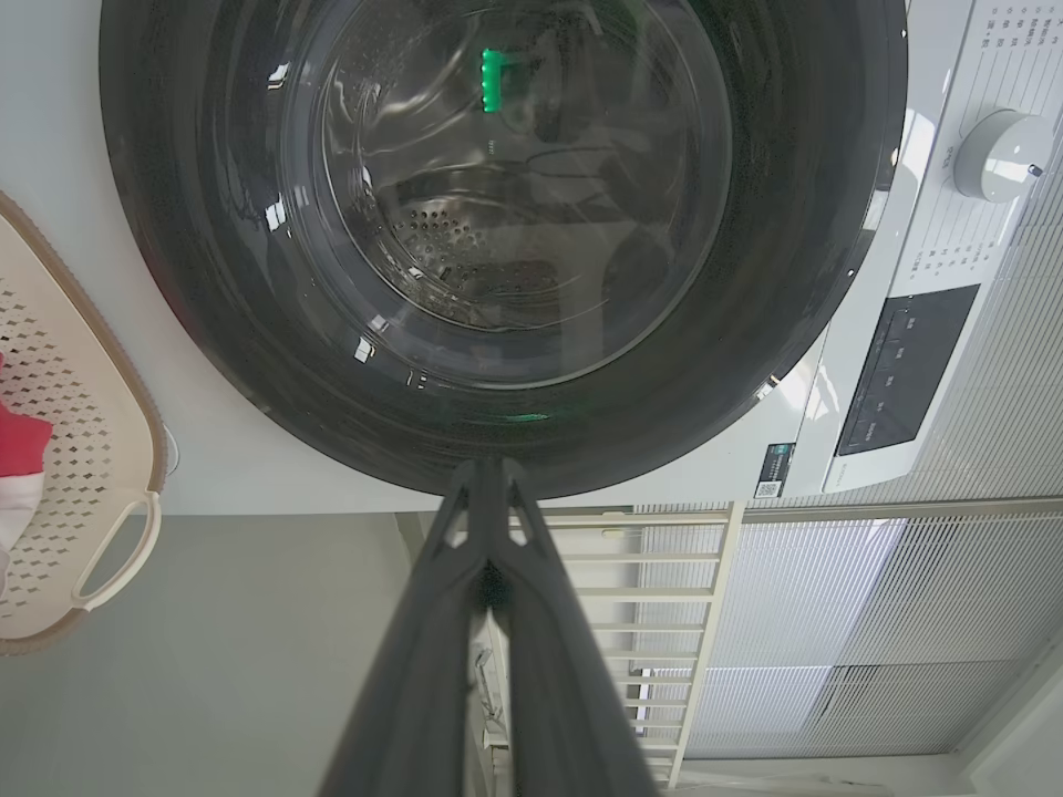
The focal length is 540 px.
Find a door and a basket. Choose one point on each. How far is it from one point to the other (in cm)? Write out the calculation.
Door: at (809, 277), depth ≈ 34.1 cm
Basket: at (110, 364), depth ≈ 43.3 cm
Offset in the image plane ≈ 51.5 cm
Depth offset = 43.3 - 34.1 = 9.2 cm
Distance = √(offset in the image plane² + depth offset²) = √(51.5² + 9.2²) = 52.3 cm
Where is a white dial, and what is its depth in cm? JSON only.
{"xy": [996, 149], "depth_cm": 33.8}
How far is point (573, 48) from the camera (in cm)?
33.7
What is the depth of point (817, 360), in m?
0.43
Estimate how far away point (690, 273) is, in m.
0.37
